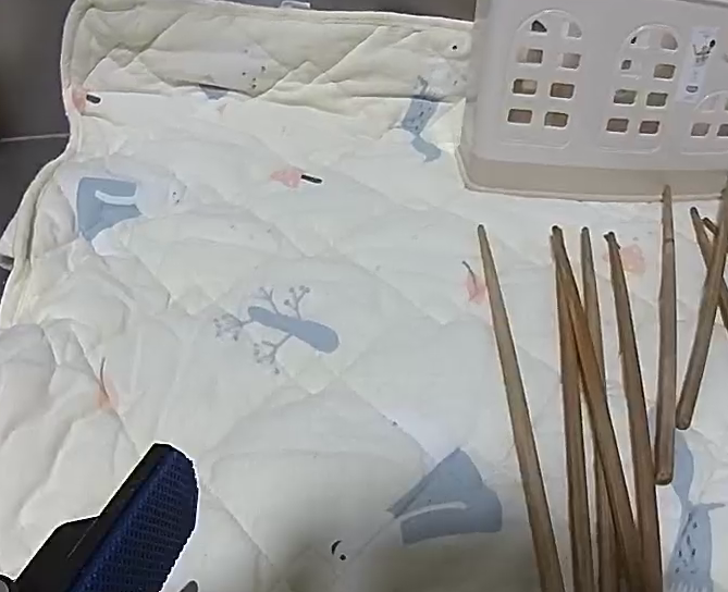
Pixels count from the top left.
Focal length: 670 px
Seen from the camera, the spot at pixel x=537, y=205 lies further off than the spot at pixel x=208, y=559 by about 0.180 m.
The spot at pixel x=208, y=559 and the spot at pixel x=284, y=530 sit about 0.030 m from each other.
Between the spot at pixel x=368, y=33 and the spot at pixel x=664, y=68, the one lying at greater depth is the spot at pixel x=368, y=33.
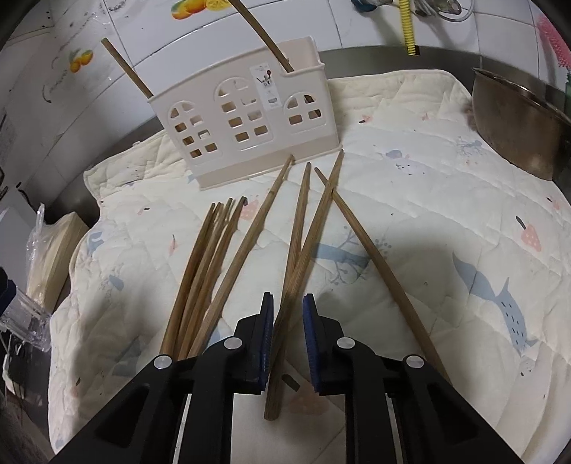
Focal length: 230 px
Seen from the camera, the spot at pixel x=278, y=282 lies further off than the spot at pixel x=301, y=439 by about 0.076 m.
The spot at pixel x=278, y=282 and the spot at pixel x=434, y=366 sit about 0.119 m from each other.
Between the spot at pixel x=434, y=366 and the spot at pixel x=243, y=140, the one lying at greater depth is the spot at pixel x=243, y=140.
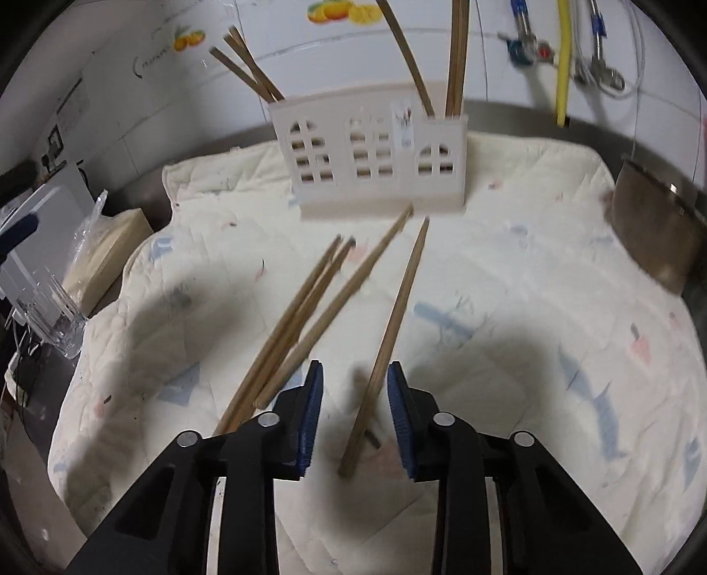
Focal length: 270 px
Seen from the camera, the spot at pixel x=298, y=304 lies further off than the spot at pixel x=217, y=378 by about 0.033 m.
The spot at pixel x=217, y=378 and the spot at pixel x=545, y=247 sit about 0.311 m from each other.
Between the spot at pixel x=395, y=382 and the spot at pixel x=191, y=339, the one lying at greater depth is the spot at pixel x=191, y=339.
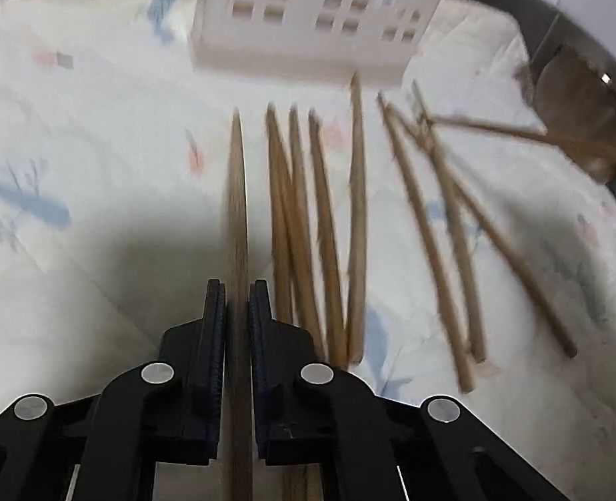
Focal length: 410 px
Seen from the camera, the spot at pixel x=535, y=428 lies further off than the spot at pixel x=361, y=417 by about 0.126 m.
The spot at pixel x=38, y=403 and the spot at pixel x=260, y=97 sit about 0.254 m from each other.
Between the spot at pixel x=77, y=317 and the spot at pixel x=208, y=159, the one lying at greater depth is the spot at pixel x=208, y=159.
